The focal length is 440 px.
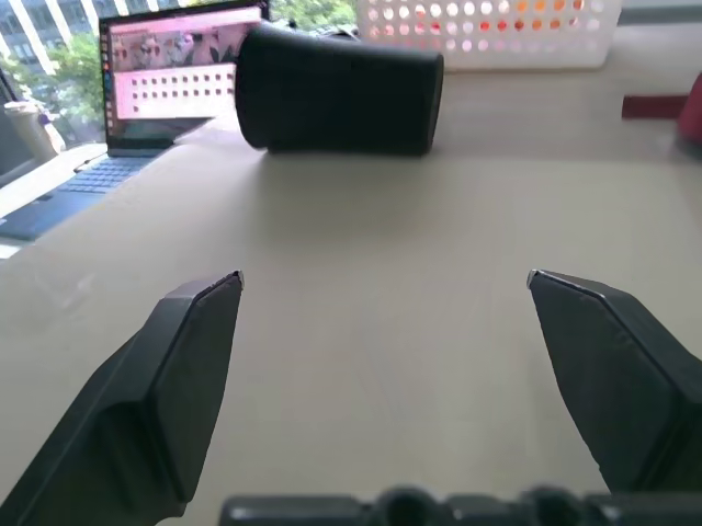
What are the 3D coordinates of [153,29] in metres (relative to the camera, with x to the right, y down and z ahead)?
(-0.297, -0.355, 0.643)

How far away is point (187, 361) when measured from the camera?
0.068m

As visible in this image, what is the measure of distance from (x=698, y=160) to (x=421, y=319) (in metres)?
0.177

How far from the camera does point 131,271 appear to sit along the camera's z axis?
0.685ft

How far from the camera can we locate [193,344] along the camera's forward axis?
72 mm

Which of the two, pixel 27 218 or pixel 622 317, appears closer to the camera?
pixel 622 317

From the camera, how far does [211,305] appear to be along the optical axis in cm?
8.2

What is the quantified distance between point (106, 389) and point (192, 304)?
0.020 meters

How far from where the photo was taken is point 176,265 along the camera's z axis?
0.679 ft

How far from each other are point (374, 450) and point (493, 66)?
0.354 metres

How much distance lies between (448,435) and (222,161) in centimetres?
25.3

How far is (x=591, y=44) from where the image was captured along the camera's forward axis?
0.333 m

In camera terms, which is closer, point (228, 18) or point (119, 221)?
point (119, 221)

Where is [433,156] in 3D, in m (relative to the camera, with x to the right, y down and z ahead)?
(0.051, -0.066, 0.263)

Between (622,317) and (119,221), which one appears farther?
(119,221)

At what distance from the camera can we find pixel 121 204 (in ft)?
0.891

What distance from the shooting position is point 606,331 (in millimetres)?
73

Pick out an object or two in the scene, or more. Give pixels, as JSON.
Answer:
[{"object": "black cup", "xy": [341, 90]}]
